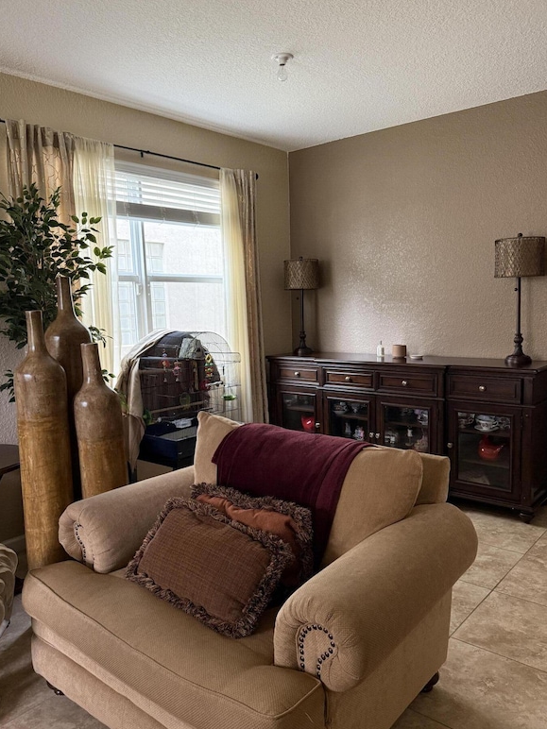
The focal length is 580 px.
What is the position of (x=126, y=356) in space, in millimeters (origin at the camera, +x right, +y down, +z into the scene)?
(-868, -47, 3449)

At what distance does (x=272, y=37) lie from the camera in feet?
9.12

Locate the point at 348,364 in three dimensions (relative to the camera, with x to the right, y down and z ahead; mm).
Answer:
(523, -3, 4061)

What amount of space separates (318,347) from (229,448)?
2.82 meters

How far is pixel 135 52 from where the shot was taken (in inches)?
115

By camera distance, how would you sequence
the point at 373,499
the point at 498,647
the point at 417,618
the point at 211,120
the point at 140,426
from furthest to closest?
the point at 211,120
the point at 140,426
the point at 498,647
the point at 373,499
the point at 417,618

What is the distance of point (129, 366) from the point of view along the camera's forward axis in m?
3.39

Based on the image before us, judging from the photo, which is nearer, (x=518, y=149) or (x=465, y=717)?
(x=465, y=717)

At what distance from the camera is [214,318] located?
439 cm

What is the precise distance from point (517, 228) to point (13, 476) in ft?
11.2

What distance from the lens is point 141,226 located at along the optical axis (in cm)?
386

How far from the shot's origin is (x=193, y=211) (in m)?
4.17

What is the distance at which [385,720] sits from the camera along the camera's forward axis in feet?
5.57

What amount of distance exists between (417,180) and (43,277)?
8.76ft

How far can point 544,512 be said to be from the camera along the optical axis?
3.63m

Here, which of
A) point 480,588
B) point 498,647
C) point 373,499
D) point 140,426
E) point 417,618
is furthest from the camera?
point 140,426

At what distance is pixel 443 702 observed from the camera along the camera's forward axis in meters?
1.99

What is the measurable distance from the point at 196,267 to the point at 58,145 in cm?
125

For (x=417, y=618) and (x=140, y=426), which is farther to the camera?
(x=140, y=426)

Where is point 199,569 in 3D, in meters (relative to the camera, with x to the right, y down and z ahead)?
(-0.22, 0.61, 1.74)

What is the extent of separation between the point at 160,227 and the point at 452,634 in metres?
3.01

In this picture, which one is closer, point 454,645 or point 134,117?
point 454,645

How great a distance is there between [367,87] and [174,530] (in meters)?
2.82
